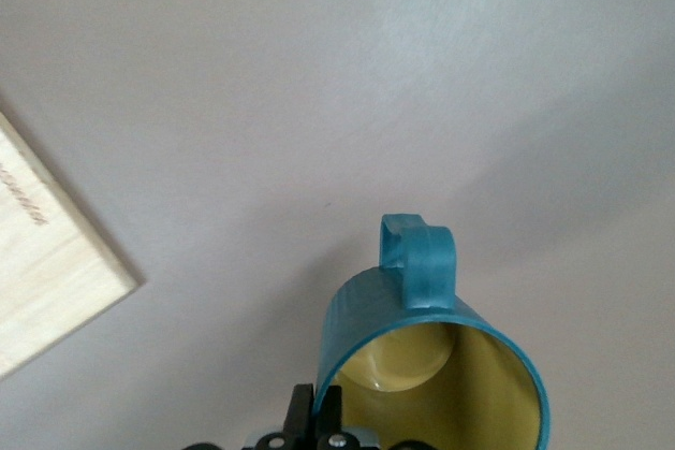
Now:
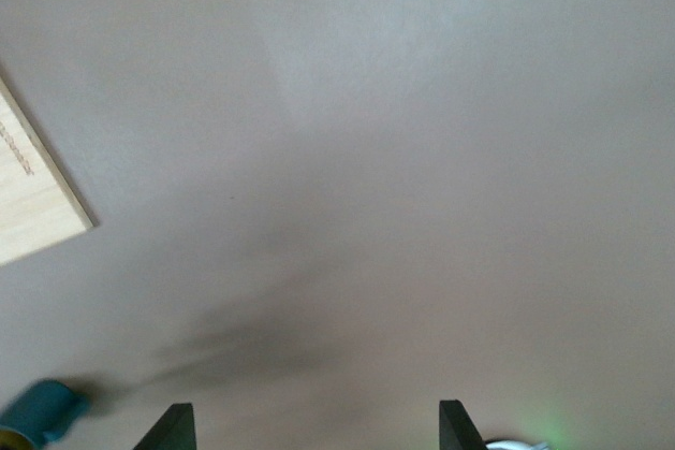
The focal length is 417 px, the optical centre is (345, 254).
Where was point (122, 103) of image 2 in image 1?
[153, 94]
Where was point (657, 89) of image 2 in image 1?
out of view
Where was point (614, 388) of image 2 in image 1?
out of view
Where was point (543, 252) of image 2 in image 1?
out of view
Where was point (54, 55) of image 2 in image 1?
[52, 45]
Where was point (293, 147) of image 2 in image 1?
[412, 106]
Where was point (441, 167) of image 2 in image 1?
[653, 87]
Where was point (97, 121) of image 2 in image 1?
[122, 130]
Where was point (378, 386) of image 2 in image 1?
out of view
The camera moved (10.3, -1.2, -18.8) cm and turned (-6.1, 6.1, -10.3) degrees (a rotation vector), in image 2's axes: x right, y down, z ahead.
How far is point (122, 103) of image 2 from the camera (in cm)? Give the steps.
In image 1: (153, 94)
Lens distortion: small
With the camera's turn undone = (153, 94) rotated by (6.1, -6.1, 10.3) degrees = (124, -10)
Disparity in y = -10 - 103 = -113 px
Pixels from centre = -10 - 254 = -264 px
Depth = (focal length * move down - pixels from centre * move ahead) / disparity = (417 * (-1.2) - (-264) * (-18.8)) / (-113) = (-500.4 - 4963.2) / (-113) = -5463.6 / (-113) = 48.4 cm
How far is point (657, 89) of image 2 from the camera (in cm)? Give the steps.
In image 1: out of view, so can't triangulate
Depth by eye: about 47.6 cm
